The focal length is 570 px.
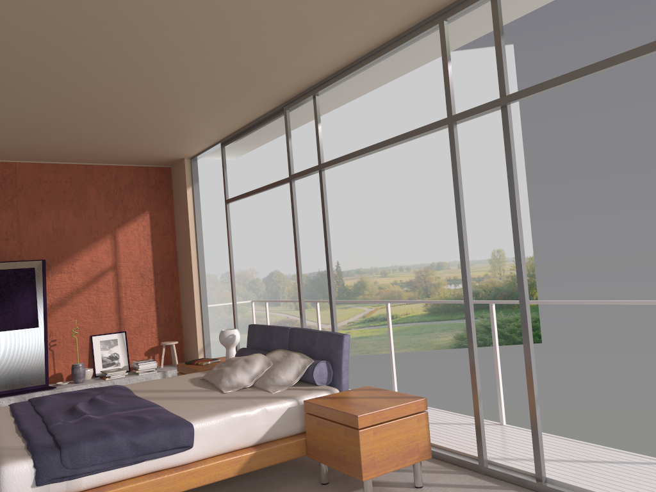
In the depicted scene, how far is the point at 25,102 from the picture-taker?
5090 millimetres

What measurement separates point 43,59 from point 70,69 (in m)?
0.25

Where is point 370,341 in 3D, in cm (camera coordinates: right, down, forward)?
(183, 411, 2440)

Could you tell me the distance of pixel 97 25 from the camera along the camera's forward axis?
3.72 metres

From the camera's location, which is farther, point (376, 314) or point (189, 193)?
point (376, 314)

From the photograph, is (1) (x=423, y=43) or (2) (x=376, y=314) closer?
(1) (x=423, y=43)

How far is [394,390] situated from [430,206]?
19.2 m

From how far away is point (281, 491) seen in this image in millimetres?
3776

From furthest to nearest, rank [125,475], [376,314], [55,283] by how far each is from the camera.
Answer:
[376,314] → [55,283] → [125,475]

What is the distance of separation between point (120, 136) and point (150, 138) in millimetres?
344

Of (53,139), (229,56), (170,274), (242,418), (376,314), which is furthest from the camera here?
(376,314)

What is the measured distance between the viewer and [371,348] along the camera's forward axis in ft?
80.0

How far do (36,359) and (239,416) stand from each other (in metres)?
4.27

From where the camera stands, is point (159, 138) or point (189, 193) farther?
point (189, 193)

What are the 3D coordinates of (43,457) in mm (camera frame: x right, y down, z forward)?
(-1545, 1149, 3083)

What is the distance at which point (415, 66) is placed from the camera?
500cm

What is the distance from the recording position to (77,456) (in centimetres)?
316

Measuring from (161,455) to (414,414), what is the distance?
5.17ft

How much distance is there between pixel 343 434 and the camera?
3.51m

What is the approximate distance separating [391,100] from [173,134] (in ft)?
63.2

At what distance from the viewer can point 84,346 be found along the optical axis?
24.8 ft

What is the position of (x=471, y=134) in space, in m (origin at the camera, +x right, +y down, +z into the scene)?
(6.11, -4.74, 24.23)

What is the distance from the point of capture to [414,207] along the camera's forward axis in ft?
80.0
